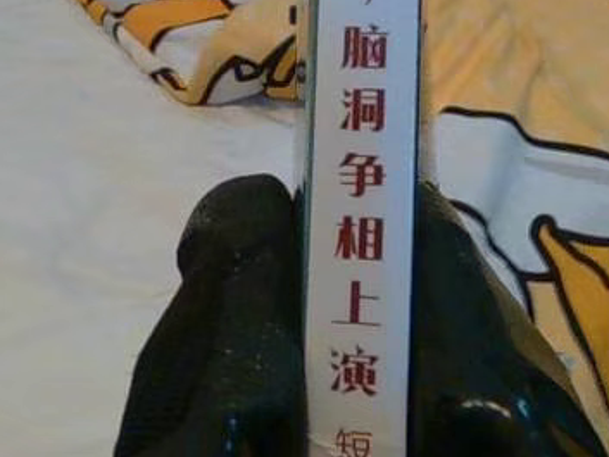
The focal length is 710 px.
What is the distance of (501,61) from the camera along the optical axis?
0.445 metres

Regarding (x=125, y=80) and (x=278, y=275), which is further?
(x=125, y=80)

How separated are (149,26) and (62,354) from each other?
29.3cm

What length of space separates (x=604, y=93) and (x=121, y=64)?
33.9 centimetres

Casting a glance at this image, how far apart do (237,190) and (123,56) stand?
1.563 ft

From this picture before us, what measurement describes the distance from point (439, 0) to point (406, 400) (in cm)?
45.1

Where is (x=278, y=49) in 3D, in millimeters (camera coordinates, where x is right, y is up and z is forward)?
(-17, 116, 447)

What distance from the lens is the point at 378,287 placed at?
65 mm

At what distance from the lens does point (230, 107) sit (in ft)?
1.563

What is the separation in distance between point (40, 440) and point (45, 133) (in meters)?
0.220

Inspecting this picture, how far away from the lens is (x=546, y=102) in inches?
16.99

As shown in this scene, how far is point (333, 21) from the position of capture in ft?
0.222

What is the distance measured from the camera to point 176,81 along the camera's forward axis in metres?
0.486

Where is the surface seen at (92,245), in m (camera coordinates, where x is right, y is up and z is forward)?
(-0.117, -0.010, 0.384)

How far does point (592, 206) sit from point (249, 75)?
0.223 metres

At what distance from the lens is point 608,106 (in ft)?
1.474

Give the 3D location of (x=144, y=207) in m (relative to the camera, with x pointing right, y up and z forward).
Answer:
(-0.094, 0.012, 0.407)

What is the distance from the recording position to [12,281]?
362 millimetres

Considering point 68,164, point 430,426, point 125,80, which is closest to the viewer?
point 430,426

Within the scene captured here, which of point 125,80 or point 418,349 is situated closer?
point 418,349

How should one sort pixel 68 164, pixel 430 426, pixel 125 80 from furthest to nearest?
pixel 125 80
pixel 68 164
pixel 430 426

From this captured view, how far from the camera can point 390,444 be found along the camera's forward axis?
0.210ft
